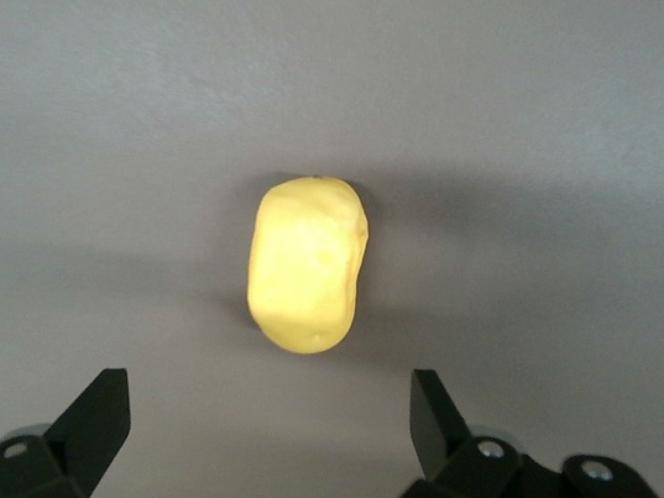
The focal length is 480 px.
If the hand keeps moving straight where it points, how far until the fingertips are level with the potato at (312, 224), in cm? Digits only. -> 6.4
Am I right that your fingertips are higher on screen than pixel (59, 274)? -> no
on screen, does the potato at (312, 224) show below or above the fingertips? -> above
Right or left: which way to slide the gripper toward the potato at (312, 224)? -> right
